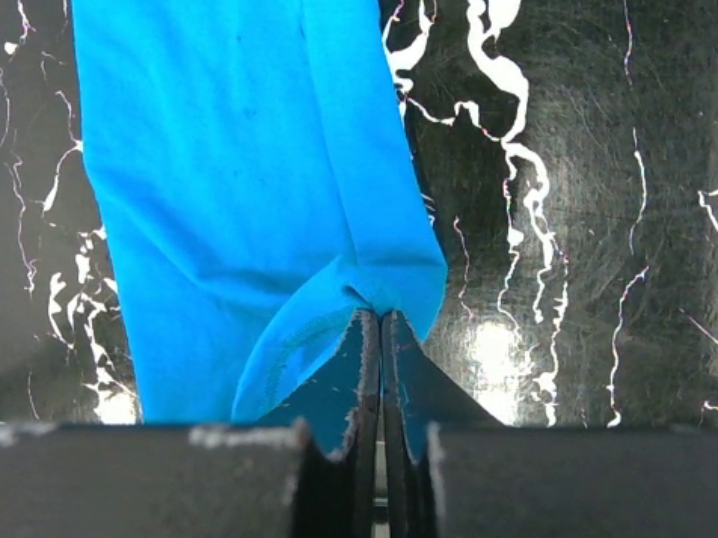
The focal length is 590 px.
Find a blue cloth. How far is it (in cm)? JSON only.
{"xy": [249, 162], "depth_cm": 26.6}
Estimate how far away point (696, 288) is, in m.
0.256
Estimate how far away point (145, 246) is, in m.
0.279
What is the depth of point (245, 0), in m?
0.253
